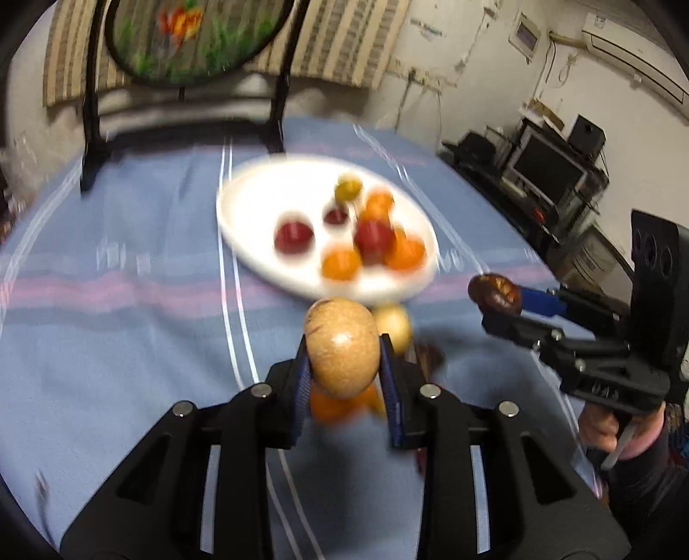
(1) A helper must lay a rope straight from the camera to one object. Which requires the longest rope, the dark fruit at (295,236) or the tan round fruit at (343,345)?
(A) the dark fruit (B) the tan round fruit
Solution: A
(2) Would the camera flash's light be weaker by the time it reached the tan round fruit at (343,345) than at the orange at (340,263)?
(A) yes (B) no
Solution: B
